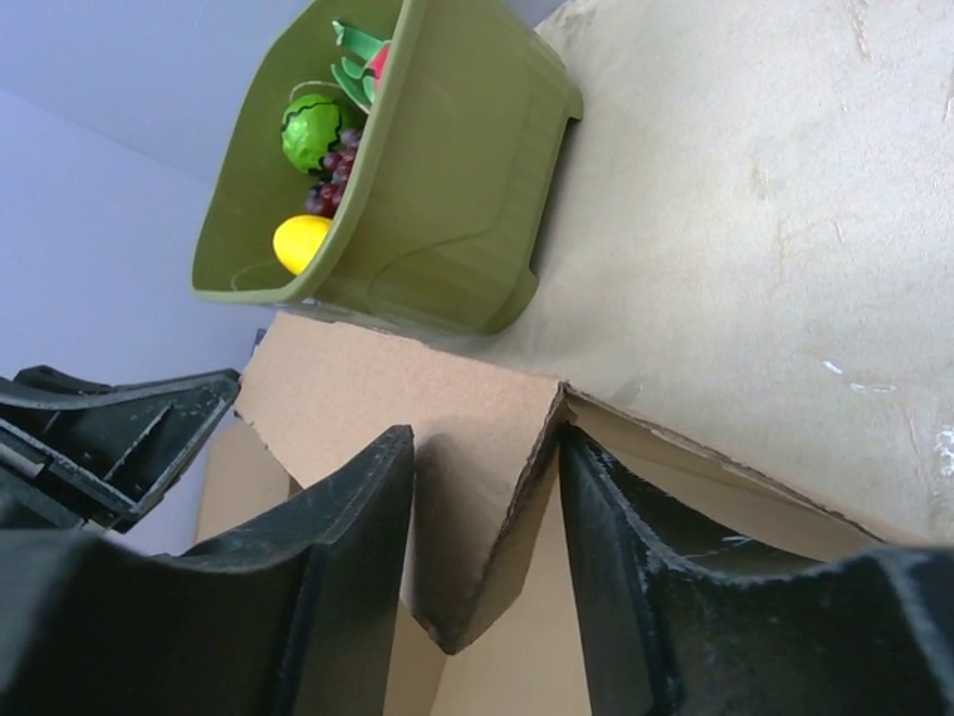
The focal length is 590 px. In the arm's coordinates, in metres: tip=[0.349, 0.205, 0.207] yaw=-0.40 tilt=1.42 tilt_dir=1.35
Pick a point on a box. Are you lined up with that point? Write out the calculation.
Box: at (488, 592)
Spot straight below the gripper: (483, 437)
Offset right in the image ≈ 0.007 m
Offset up in the image ≈ -0.038 m
Image right, in the arm's axes = (cos(yaw), sin(yaw)) = (cos(-0.40), sin(-0.40)) = (0.921, -0.389)
Image up, in the arm's axes = (-sin(yaw), cos(yaw)) = (0.389, 0.921)
Move = offset right × image right + offset up × image up = 0.007 × (0.921, -0.389) + (-0.038) × (0.389, 0.921) = (-0.008, -0.038) m
Target = tip + move = (0.349, 0.205) + (-0.008, -0.038) = (0.341, 0.167) m
Length of the move = √((-0.008)² + (-0.038)²) = 0.039 m
Lined up (within 0.02 m)? 0.039 ≥ 0.02, so no
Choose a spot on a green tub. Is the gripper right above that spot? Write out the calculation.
Green tub: at (428, 245)
Spot straight below the gripper: (483, 437)
Offset right in the image ≈ -0.139 m
Offset up in the image ≈ 0.181 m
Image right, in the arm's axes = (cos(yaw), sin(yaw)) = (cos(-0.40), sin(-0.40)) = (0.921, -0.389)
Image up, in the arm's axes = (-sin(yaw), cos(yaw)) = (0.389, 0.921)
Move = offset right × image right + offset up × image up = -0.139 × (0.921, -0.389) + 0.181 × (0.389, 0.921) = (-0.058, 0.221) m
Target = tip + move = (0.349, 0.205) + (-0.058, 0.221) = (0.291, 0.426) m
Length of the move = √((-0.058)² + 0.221²) = 0.228 m
Lined up (within 0.02 m)? 0.228 ≥ 0.02, so no
